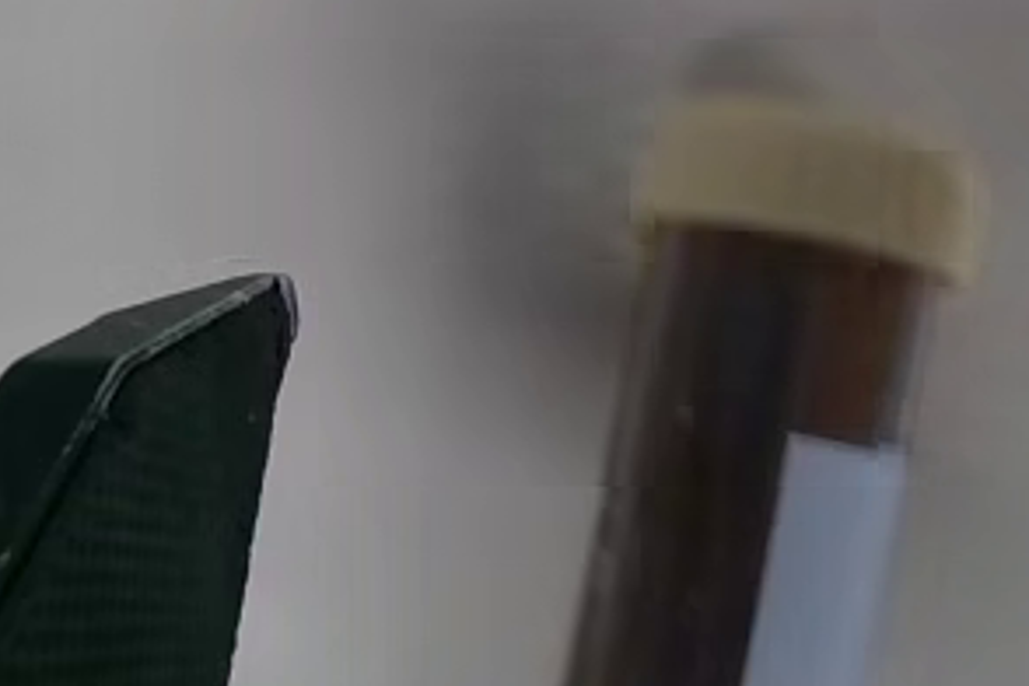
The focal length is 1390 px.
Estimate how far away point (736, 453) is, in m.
0.131
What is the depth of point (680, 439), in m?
0.133
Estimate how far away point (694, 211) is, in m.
0.137
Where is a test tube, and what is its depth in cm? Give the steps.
Location: (806, 225)
Edge pixels: (593, 561), (879, 607)
Size in the image = √((879 - 593)² + (607 - 561)²) = 290 px
Actual size ≈ 2.8 cm
Depth = focal length × actual size / size in the image = 1390 × 2.8 / 290 = 13.4 cm
